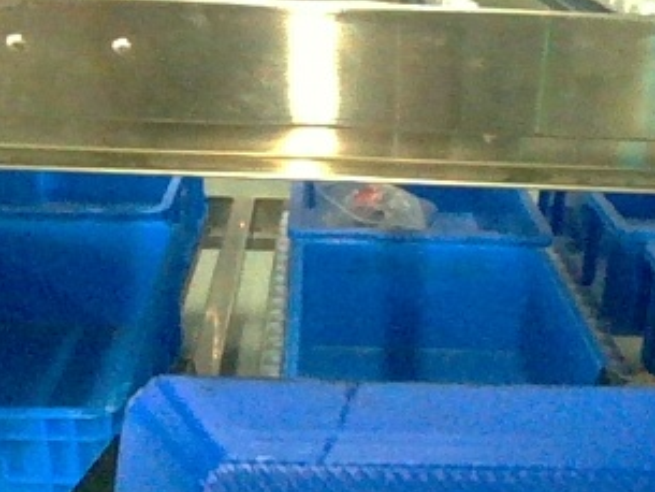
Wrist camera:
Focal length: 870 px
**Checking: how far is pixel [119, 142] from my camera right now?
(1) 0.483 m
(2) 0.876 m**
(1)

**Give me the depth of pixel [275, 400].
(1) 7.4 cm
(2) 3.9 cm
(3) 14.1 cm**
(1)

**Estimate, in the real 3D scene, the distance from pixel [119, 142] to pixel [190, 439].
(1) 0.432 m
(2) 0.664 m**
(1)

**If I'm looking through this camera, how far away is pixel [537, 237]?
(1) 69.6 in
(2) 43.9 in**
(2)

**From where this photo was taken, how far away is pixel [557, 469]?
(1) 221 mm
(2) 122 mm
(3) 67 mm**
(3)

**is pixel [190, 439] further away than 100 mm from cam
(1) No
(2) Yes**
(1)

